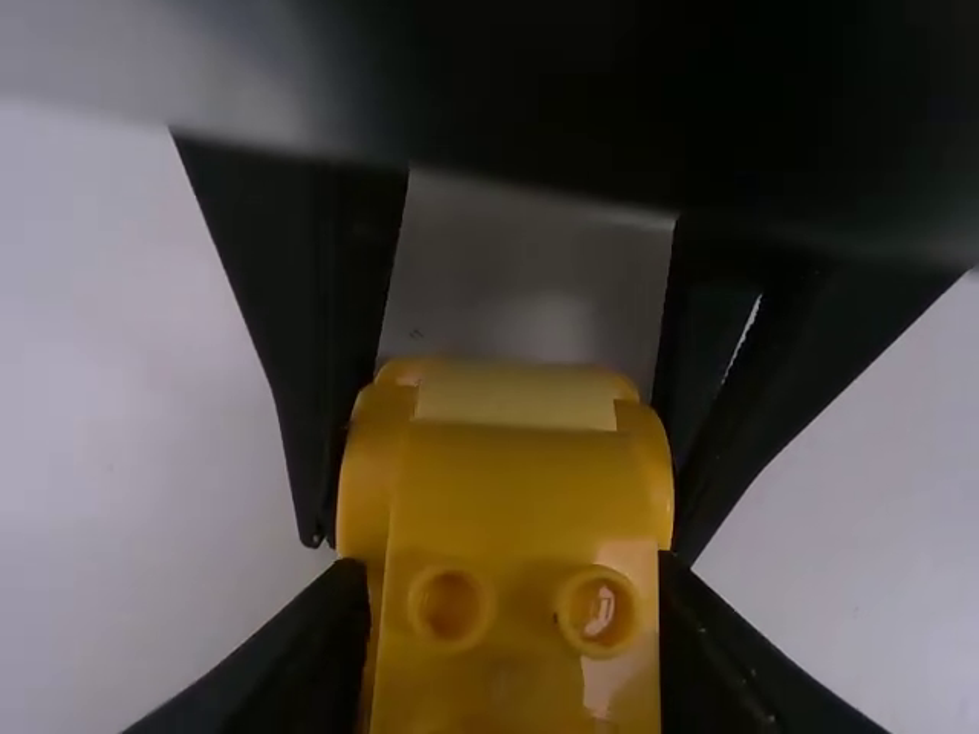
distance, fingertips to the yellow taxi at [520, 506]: 1 in.
